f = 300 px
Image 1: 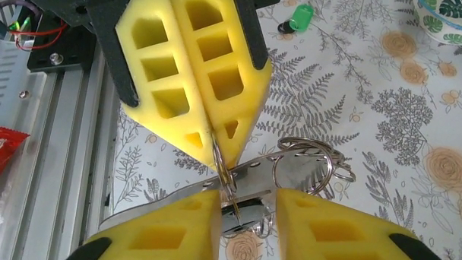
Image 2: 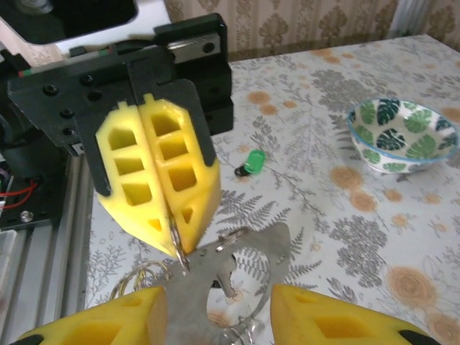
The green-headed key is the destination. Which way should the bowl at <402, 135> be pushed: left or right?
left
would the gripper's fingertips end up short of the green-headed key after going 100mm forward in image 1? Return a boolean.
True
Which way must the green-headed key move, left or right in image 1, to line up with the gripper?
left
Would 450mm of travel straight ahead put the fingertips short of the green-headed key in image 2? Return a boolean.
False
